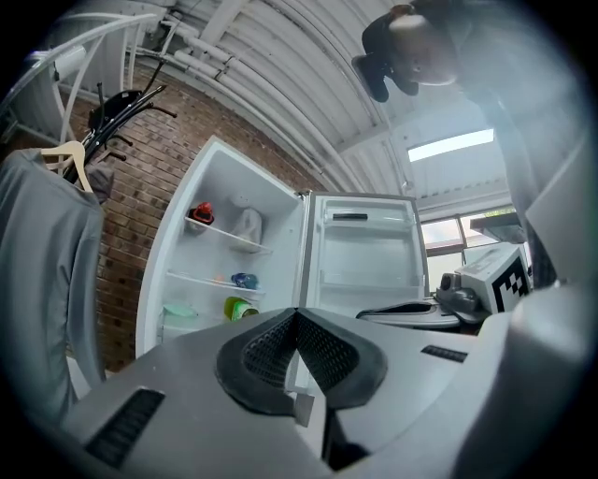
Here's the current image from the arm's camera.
[request] What distance is there between the pale green plate at <177, 314> and the green cup at <240, 306>?
[reply] Roughly 0.275 metres
[request] how far is the point at <368, 292> from the point at <350, 194> in real life
[reply] Roughly 0.399 metres
[request] Is it the case that the green cup at <240, 306> lies farther from the camera than the point at <392, 143>?
[reply] No
[request] What distance is the pale green plate at <177, 314> from the camera at?
[reply] Roughly 0.439 metres
[request] how far is it the point at <215, 163> to the point at <204, 184>
[reply] Roughly 0.160 metres
[request] What's the camera's distance to the point at <350, 194>?
[reply] Roughly 0.573 metres
